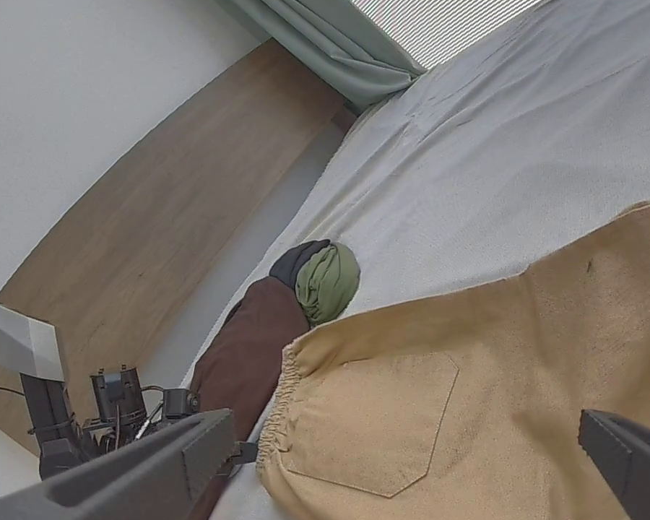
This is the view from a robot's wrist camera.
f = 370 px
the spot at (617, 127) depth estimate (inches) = 11
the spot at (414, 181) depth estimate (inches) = 24
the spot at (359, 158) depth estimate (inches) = 39
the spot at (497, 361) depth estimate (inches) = 10
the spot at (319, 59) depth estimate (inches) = 48
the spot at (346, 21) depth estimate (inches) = 45
